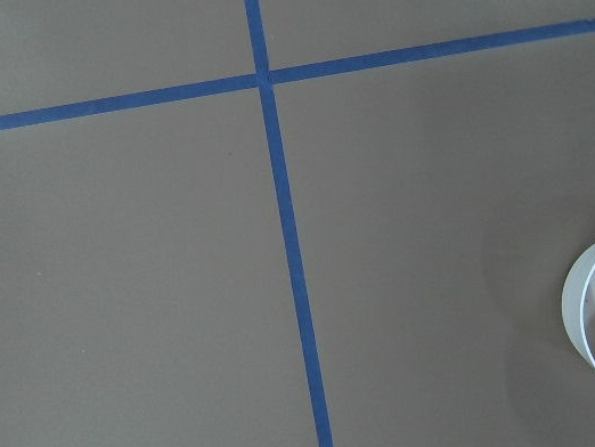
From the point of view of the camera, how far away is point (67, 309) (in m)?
0.370

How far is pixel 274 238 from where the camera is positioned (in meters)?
0.376

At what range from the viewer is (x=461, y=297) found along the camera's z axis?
1.245 ft

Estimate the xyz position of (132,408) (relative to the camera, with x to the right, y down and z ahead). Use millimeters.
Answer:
(-117, 131, 371)

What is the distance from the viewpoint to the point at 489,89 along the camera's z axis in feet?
1.255

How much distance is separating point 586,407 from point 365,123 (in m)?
0.256

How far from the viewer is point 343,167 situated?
1.241 ft

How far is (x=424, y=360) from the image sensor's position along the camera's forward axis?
0.378 meters

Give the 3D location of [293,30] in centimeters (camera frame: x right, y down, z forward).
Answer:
(-0.3, -13.8, 37.9)

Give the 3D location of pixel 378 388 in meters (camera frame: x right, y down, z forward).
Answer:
(0.058, 0.117, 0.377)

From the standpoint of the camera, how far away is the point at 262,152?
0.377m

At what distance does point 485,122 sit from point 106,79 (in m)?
0.271

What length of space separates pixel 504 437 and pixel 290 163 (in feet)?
0.809

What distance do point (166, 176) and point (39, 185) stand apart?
3.59 inches

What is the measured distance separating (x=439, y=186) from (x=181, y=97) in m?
0.194

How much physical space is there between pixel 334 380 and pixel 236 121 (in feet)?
0.646

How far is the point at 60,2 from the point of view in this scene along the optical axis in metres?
0.374

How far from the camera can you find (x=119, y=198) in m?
0.373
